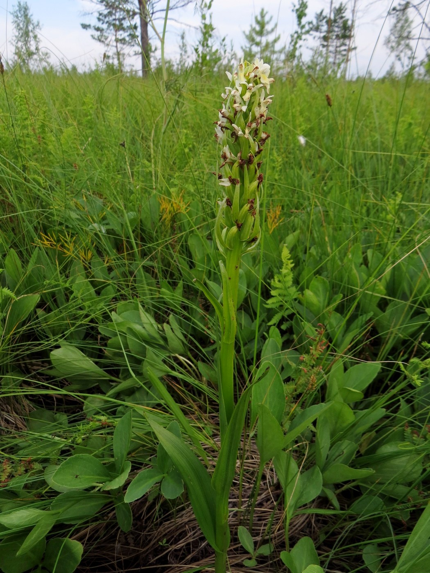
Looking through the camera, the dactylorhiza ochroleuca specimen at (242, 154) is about 29cm away.
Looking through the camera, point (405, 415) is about 45cm away.
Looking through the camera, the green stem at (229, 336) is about 32cm away.
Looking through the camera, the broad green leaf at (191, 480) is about 34cm away.
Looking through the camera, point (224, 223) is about 31cm away.
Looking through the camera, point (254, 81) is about 29cm away.
